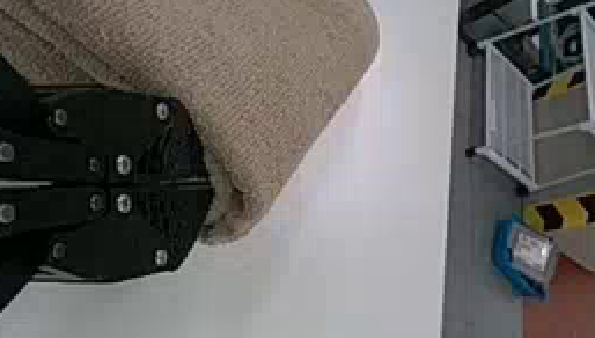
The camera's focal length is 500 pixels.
closest between the spot at [116, 130] and the spot at [241, 156]: the spot at [116, 130]
3D dist the spot at [545, 140] to the spot at [147, 223]: 2223 mm
the spot at [434, 295] distance to camera: 334 mm
closer one (the spot at [68, 288], the spot at [392, 214]): the spot at [68, 288]
the spot at [545, 140] rearward offset from the spot at [147, 223]: 1901 mm
